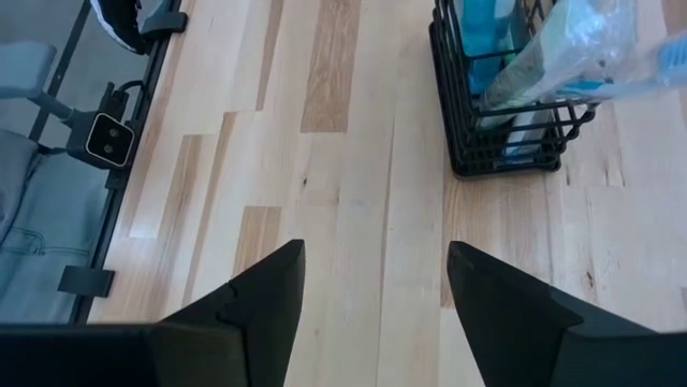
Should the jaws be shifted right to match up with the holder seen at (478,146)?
yes

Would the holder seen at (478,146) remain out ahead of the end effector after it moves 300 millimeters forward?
no

